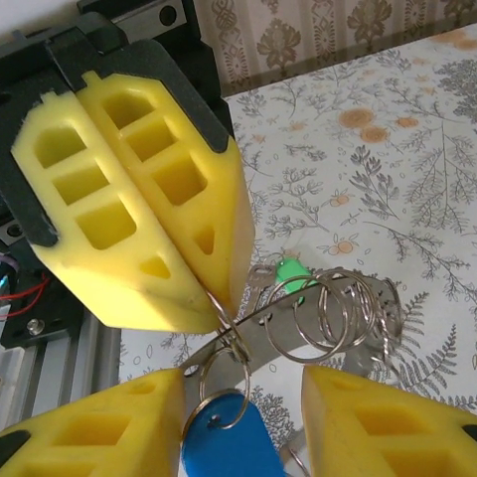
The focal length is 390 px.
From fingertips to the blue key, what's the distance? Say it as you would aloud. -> One inch.
